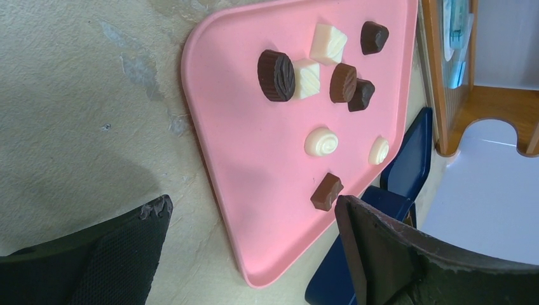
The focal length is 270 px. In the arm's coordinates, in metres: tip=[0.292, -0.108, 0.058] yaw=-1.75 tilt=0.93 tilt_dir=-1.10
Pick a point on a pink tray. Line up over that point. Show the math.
Pink tray: at (253, 129)
Spot straight below the gripper: (215, 180)
Offset right in the image ≈ 0.038 m
Offset up in the image ≈ 0.026 m
Image right, in the arm's axes = (cos(yaw), sin(yaw)) = (cos(-1.75), sin(-1.75)) = (-0.178, -0.984)
Image up, in the arm's axes = (-sin(yaw), cos(yaw)) = (0.984, -0.178)
Move = offset right × image right + offset up × image up = 0.038 × (-0.178, -0.984) + 0.026 × (0.984, -0.178) = (0.019, -0.042) m
Target = tip + move = (0.292, -0.108) + (0.019, -0.042) = (0.311, -0.150) m
Distance to move = √(0.019² + (-0.042)²) = 0.046 m
Lined up already (within 0.02 m)? 0.046 ≥ 0.02, so no
